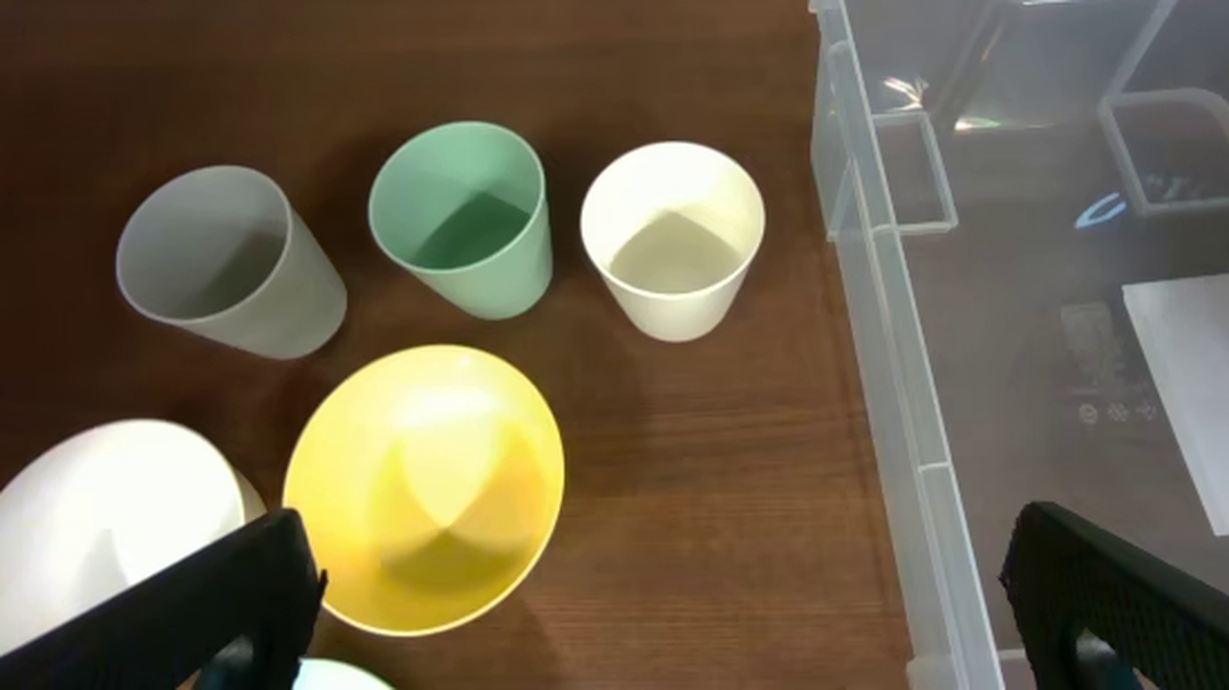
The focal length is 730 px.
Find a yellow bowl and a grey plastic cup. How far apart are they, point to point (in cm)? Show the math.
Yellow bowl: at (426, 464), depth ≈ 35.1 cm
Grey plastic cup: at (227, 274), depth ≈ 36.0 cm
Difference in the image plane ≈ 13.8 cm
Depth difference = 36.0 − 35.1 = 0.9 cm
Total distance = √(difference in the image plane² + depth difference²) = √(13.8² + 0.9²) = 13.8 cm
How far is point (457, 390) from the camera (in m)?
0.348
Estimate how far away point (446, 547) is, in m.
0.335
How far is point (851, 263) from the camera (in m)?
0.358
